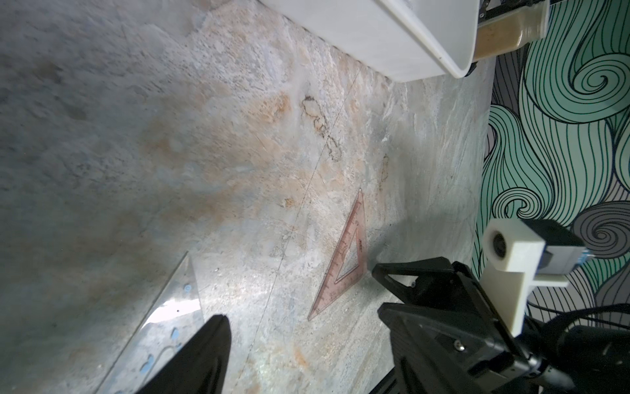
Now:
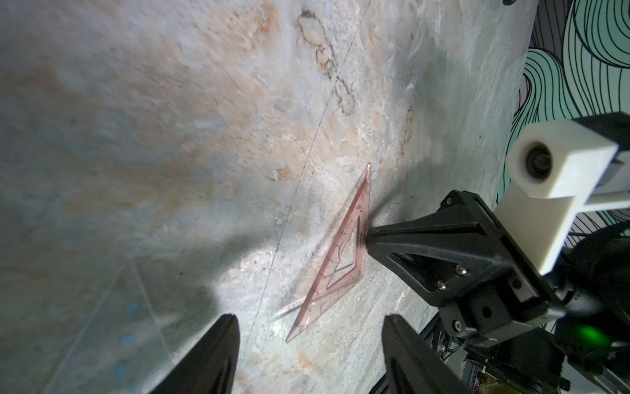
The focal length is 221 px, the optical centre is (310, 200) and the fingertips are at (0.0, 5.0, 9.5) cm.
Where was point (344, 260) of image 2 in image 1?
[334, 275]
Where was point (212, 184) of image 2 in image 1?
[243, 207]
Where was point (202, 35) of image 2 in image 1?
[245, 116]
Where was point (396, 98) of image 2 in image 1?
[373, 148]
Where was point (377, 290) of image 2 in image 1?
[362, 304]
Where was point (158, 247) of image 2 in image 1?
[207, 247]
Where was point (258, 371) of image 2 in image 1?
[263, 359]
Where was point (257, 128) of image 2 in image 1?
[273, 171]
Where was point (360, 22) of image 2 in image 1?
[344, 100]
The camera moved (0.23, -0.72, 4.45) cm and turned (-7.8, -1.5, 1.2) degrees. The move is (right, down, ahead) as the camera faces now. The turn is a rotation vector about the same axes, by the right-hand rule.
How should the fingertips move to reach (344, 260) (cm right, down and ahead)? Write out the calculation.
Match in image 1: (334, 275)
Lens distortion: small, but non-square pixels can throw off triangulation
Depth ≈ 16.3 cm
Right of the camera ≈ 2.5 cm
Down from the camera ≈ 4.2 cm
Offset = (right, down, depth) - fingertips = (2.5, 4.2, 16.3) - (0.0, 5.0, 9.5) = (2.5, -0.8, 6.8) cm
Between the fingers? no
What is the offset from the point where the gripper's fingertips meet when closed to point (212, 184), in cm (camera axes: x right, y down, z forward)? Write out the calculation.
Match in image 1: (243, 207)
Lens distortion: small
With the camera's turn undone = (243, 207) rotated by (7.8, 1.5, -1.2) degrees = (249, 178)
Disparity in x = 249 - 212 = 37 px
Pixels from centre = 249 - 310 = -61 px
Depth = (focal length × move right - pixels from centre × move ahead) / disparity = (221 × 0.23 - (-61) × 4.45) / 37 = (50.83 - (-271.45)) / 37 = 322.28 / 37 = 8.7 cm
Right of the camera = (x - centre x) × depth / focal length = (212 - 310) × 8.7 / 221 = -3.9 cm
Down from the camera = (y - centre y) × depth / focal length = (184 - 200) × 8.7 / 221 = -0.6 cm
Offset = (right, down, depth) - fingertips = (-3.9, -0.6, 8.7) - (0.0, 5.0, 9.5) = (-3.9, -5.6, -0.8) cm
Between the fingers? no
